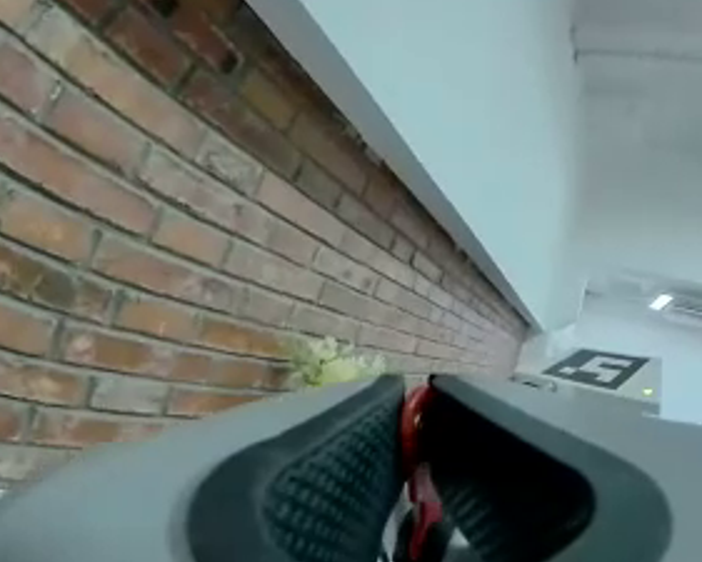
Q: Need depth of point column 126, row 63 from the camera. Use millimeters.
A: Somewhere near 365 millimeters.
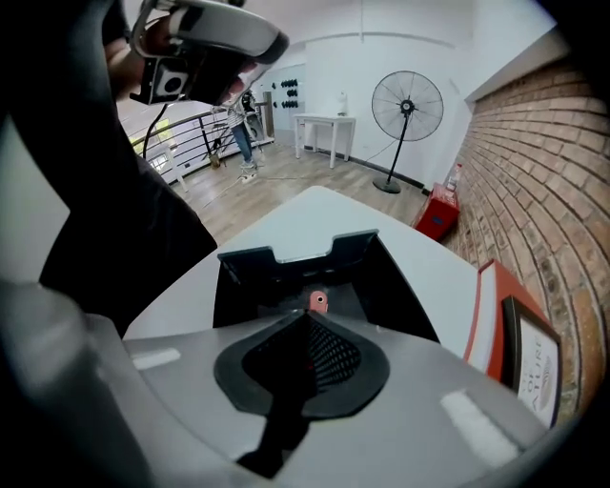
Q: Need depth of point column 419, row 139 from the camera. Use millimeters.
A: Somewhere near 1419 millimeters.
